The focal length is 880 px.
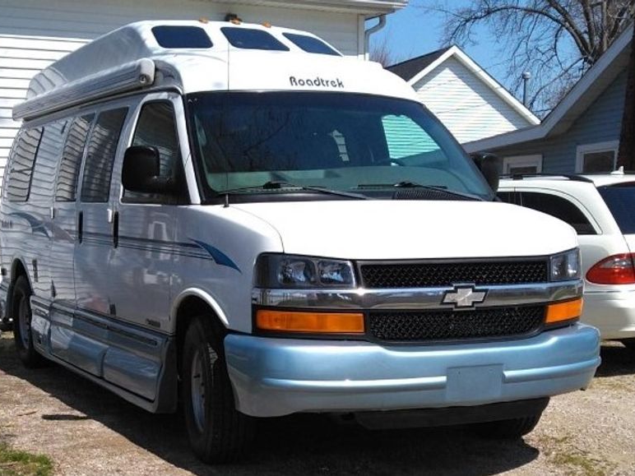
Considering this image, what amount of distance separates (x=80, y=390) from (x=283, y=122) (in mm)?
3134

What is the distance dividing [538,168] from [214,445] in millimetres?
14381

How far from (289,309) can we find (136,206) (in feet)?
5.78

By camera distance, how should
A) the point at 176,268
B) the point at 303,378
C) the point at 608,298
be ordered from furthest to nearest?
the point at 608,298 → the point at 176,268 → the point at 303,378

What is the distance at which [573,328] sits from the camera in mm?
4785

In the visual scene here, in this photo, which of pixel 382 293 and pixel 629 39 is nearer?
pixel 382 293

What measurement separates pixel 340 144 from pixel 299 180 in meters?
0.48

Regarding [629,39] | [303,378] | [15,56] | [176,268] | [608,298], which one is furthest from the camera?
[629,39]

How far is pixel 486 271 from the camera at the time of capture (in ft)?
14.5

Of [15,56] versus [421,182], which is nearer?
[421,182]

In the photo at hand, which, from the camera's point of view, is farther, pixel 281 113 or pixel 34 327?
pixel 34 327

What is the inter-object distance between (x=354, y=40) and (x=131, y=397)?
825 cm

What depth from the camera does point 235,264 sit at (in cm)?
437

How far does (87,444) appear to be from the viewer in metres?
5.38

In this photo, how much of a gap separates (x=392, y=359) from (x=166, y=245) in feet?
5.38

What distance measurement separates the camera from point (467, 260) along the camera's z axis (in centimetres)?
432

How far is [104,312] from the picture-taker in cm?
600

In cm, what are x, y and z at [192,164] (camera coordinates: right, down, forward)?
(-71, -41, 497)

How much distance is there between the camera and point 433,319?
14.1 ft

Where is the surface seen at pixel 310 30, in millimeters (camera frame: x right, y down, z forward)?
(-98, -2910, 12367)

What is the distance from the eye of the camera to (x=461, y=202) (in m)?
4.93

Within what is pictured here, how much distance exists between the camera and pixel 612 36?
103 feet

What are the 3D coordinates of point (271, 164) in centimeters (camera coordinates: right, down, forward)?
(-26, -42, 502)
